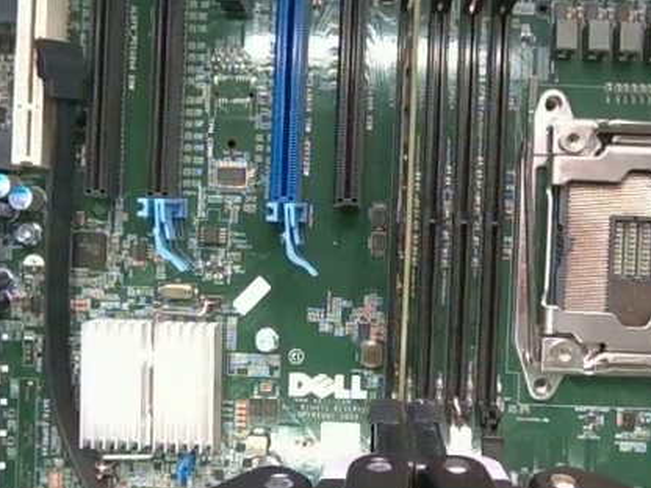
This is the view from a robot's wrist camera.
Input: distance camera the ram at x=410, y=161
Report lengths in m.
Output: 0.201 metres
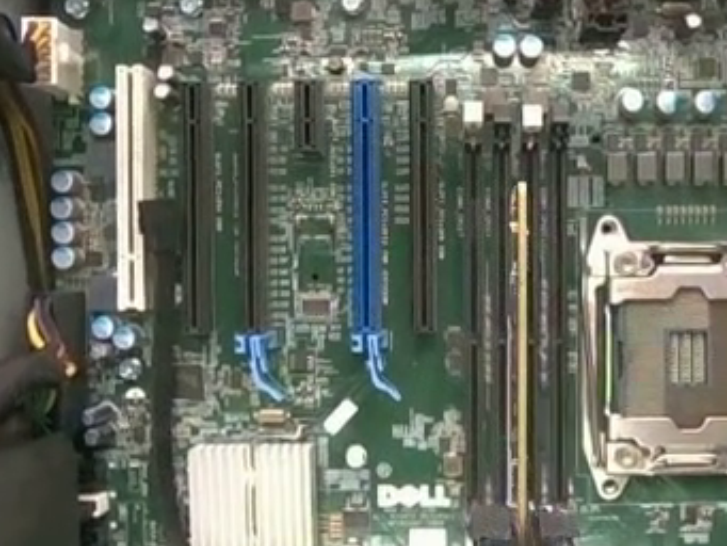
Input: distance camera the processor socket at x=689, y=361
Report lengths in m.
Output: 0.293 metres
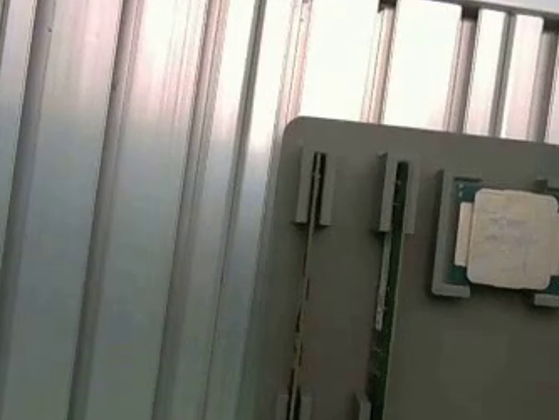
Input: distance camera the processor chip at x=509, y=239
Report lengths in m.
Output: 0.292 metres
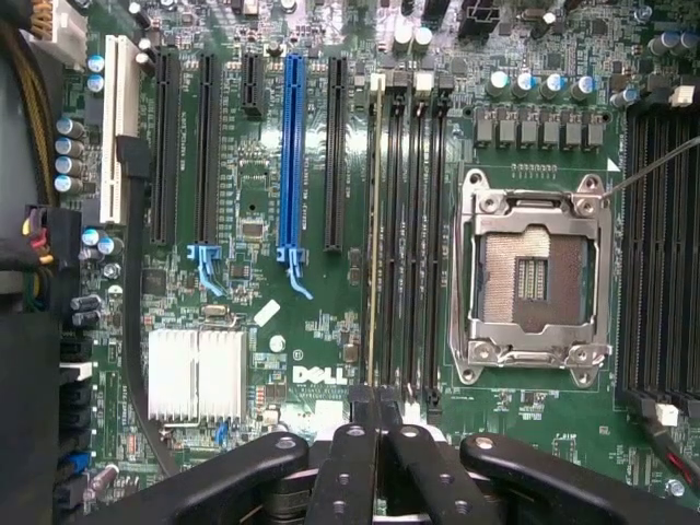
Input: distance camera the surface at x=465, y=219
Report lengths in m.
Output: 0.206 metres
